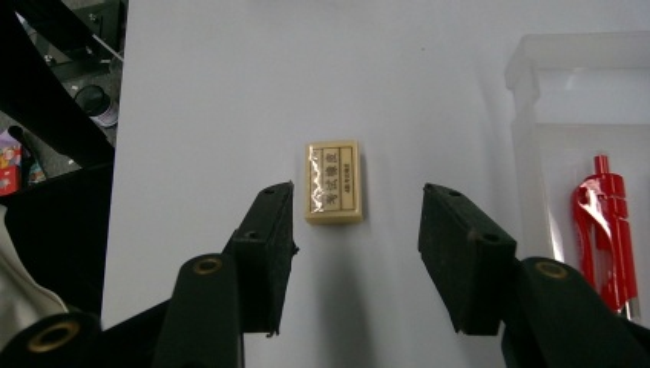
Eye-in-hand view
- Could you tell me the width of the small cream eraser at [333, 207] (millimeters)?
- 21 mm
